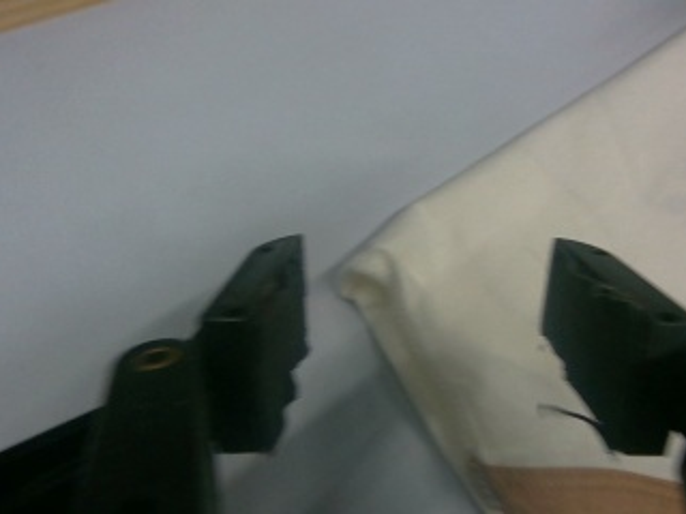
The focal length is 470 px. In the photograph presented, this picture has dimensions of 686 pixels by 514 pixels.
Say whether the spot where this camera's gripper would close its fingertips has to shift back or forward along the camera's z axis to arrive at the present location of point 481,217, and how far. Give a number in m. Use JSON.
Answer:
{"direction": "forward", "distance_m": 0.040}

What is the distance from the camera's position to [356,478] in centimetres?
11.5

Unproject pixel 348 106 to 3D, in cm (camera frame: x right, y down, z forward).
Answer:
(0.2, -5.5, 16.9)

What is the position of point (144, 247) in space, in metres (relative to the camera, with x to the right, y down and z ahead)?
(-0.058, -0.003, 0.141)

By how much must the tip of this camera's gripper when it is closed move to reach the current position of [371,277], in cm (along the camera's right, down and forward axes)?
(-1.1, 0.4, 2.9)

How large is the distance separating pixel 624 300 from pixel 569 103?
13.2cm

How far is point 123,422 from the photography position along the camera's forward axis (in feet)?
0.187

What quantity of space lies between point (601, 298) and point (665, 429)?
0.074 ft

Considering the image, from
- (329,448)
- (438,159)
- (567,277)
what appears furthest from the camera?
(438,159)

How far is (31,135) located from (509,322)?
0.529ft

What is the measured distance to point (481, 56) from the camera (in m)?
0.184

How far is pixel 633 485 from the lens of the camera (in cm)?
11.1

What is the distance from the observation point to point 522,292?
13.9 cm

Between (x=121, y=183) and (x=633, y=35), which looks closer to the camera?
(x=121, y=183)

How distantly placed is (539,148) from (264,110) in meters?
0.100

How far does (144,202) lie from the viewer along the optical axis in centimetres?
14.8

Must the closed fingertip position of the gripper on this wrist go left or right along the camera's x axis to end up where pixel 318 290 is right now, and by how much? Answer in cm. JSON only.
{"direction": "left", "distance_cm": 2.7}

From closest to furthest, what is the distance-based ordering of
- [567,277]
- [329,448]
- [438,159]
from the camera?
[567,277], [329,448], [438,159]

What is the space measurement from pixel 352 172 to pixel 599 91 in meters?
0.111

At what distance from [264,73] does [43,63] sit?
2.99 inches

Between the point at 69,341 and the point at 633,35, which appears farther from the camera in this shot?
the point at 633,35

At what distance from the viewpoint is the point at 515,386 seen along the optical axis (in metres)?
0.126

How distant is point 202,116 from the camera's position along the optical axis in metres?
0.164

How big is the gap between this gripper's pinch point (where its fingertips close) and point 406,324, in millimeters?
28

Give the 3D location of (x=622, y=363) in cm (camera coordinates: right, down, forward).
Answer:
(4.5, 1.7, 7.1)

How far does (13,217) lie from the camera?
0.144 m
